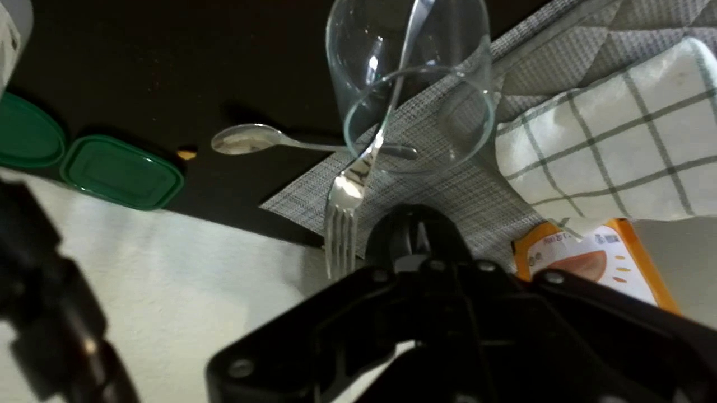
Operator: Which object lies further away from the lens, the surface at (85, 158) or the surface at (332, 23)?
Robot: the surface at (85, 158)
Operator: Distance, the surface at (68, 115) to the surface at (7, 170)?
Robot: 111 millimetres
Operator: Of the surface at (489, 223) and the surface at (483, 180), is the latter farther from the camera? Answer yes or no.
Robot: no
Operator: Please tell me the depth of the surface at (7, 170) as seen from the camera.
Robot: 377 millimetres
